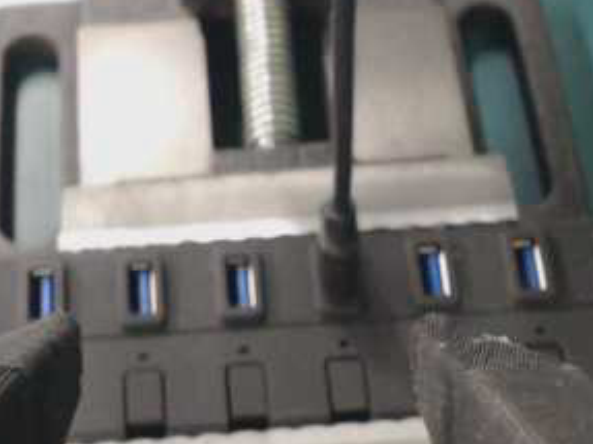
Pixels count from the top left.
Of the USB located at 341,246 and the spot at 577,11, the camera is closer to the USB located at 341,246.
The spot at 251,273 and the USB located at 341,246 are 0.03 m apart.
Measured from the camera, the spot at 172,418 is 0.27 m away.
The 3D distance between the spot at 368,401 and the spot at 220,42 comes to 0.14 m.
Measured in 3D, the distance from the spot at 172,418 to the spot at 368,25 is 0.14 m.
